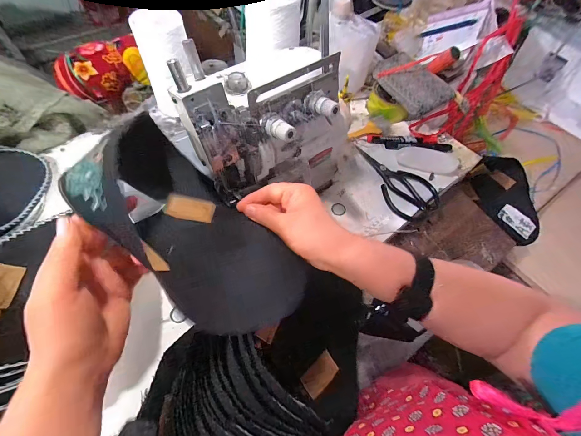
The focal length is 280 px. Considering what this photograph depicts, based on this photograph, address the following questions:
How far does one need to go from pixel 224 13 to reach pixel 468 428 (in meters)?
1.166

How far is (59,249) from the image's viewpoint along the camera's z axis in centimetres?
20.2

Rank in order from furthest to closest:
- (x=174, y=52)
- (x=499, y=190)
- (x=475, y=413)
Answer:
(x=499, y=190)
(x=174, y=52)
(x=475, y=413)

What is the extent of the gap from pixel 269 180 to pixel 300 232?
11.0 centimetres

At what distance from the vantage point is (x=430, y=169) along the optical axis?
535mm

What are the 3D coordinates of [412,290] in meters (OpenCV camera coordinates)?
(0.134, 0.080, 0.304)

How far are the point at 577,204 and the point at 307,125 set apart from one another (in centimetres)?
114.2

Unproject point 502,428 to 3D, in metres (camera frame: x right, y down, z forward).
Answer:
(0.141, 0.139, 0.183)

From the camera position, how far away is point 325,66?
332 millimetres

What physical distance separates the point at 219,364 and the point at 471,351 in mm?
281

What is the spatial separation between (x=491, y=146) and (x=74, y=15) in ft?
7.780

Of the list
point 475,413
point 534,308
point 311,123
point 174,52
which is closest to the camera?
point 475,413

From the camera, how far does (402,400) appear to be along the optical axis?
0.869 ft

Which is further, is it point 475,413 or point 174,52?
point 174,52

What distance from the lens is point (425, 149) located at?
1.753ft

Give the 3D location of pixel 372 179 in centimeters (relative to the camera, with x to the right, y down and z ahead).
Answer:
(15.6, -7.3, 52.5)

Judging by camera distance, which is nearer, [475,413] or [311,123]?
[475,413]

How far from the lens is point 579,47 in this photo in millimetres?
669

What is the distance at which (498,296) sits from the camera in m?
0.289

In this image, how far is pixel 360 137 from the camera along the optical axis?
1.857ft

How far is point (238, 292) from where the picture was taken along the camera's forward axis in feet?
1.104

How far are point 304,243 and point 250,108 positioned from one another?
0.517 ft

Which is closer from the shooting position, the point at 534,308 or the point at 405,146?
the point at 534,308
